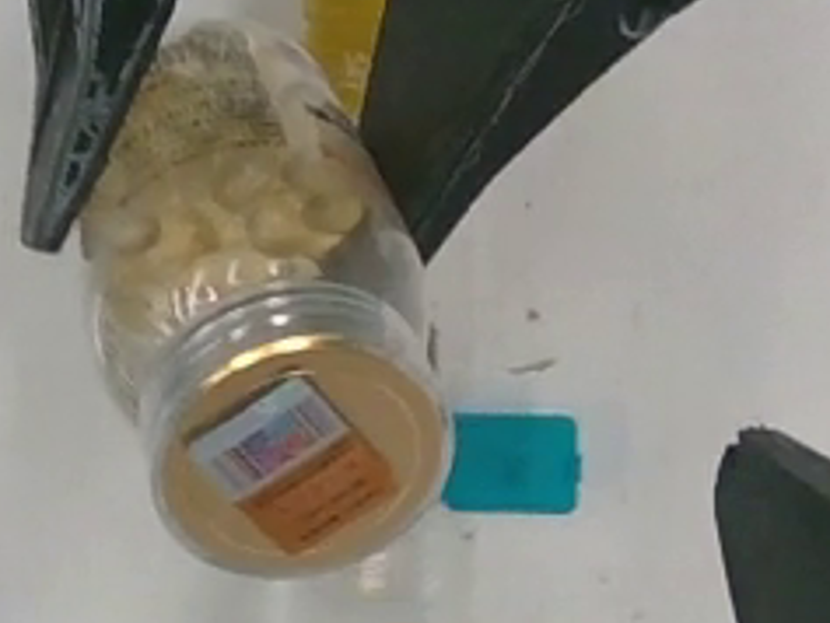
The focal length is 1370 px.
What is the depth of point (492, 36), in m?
0.21
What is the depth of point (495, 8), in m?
0.21
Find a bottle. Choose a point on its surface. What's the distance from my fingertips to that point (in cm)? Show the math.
Where the fingertips would meet: pixel (321, 458), depth ≈ 14.9 cm
Bottle: pixel (253, 267), depth ≈ 18.1 cm
Ahead = object depth - fingertip depth = 18.1 - 14.9 = 3.2 cm
Right of the fingertips ≈ -0.9 cm
Down from the fingertips ≈ -2.1 cm
Straight-line distance = √(ahead² + right² + down²) = √(3.2² + (-0.9)² + (-2.1)²) = 3.9 cm
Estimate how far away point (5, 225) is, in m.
0.39
